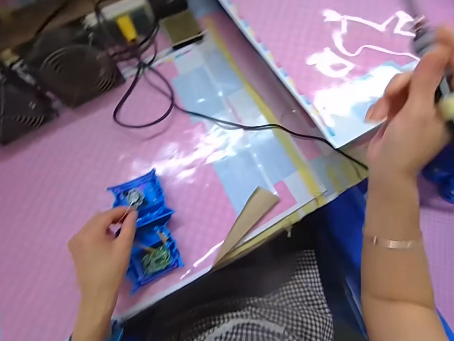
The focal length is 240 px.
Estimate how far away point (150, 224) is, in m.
0.354
